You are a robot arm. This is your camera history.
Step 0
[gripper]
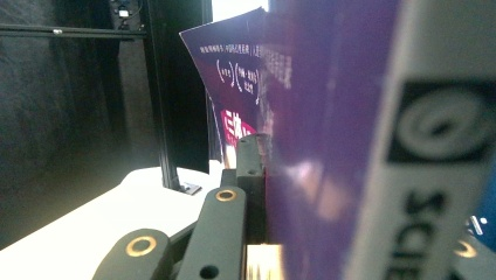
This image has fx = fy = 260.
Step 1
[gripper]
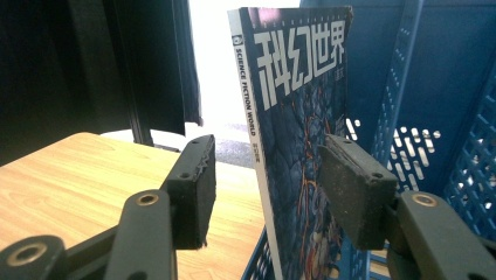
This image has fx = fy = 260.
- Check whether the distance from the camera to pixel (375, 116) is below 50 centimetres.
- yes
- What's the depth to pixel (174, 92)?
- 145 centimetres
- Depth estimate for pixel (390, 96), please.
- 22 centimetres
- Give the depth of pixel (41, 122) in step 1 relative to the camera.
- 115 centimetres
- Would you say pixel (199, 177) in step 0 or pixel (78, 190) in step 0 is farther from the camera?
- pixel (199, 177) in step 0
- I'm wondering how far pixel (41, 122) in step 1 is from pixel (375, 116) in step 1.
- 139 centimetres
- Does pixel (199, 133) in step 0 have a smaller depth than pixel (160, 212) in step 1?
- no
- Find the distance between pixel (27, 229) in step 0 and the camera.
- 115 centimetres
